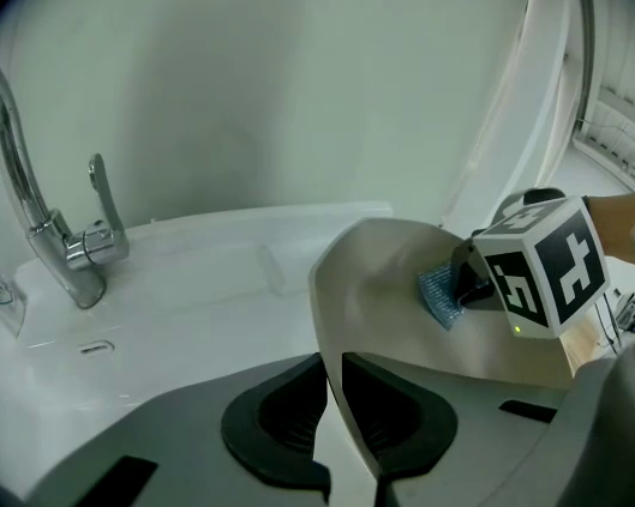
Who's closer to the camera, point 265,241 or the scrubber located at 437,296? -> The scrubber located at 437,296.
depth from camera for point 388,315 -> 18.0 cm or so.
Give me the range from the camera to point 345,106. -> Roughly 30.5 cm from the viewpoint.
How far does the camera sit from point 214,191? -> Point 214,191 sits about 31.0 cm away.
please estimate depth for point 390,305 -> About 19.0 cm.
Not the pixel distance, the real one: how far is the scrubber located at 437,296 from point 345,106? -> Approximately 37.9 cm.
